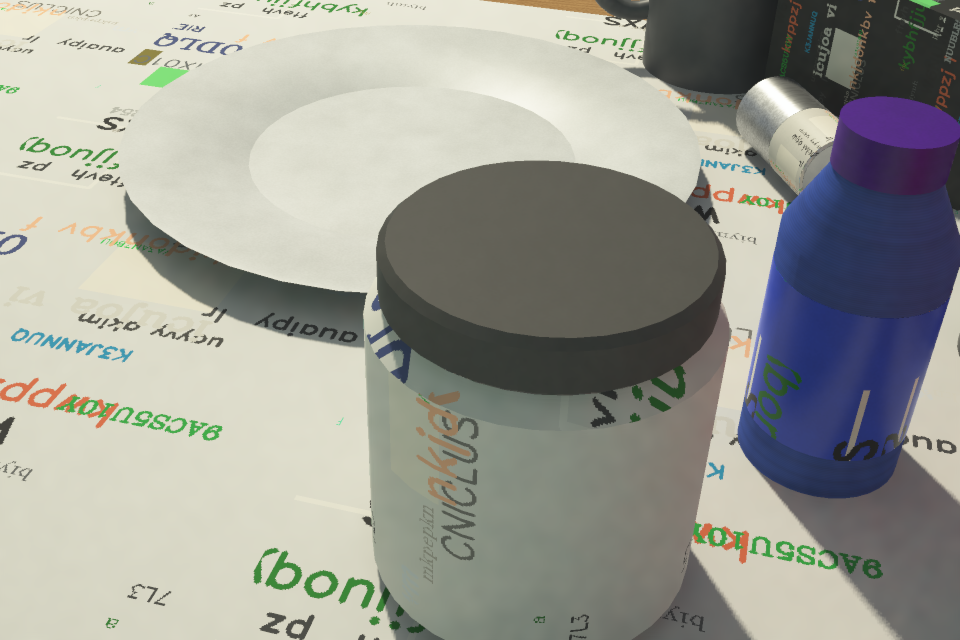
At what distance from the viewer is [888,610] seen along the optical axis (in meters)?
0.307

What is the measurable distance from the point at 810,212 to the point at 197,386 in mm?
198

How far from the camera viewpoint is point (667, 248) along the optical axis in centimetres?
26.1

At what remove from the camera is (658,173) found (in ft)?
1.557

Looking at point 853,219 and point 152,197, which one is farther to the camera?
point 152,197

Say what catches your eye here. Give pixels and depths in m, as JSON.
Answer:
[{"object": "battery", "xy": [787, 129], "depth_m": 0.478}, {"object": "bottle", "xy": [854, 303], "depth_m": 0.302}]

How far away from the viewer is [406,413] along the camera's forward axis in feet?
0.836

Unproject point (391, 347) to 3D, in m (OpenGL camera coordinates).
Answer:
(-0.020, -0.006, -0.257)

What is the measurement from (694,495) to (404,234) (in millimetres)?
94

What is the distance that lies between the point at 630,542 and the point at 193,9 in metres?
0.478

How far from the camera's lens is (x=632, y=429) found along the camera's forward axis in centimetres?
24.4

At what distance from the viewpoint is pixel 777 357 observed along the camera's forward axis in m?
0.327

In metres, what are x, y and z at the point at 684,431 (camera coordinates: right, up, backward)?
(0.045, -0.025, -0.255)

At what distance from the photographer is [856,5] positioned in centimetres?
49.4

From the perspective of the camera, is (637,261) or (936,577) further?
(936,577)

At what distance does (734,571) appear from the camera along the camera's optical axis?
1.040 feet

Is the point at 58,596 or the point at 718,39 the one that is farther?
the point at 718,39

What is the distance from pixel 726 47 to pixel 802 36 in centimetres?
4.0
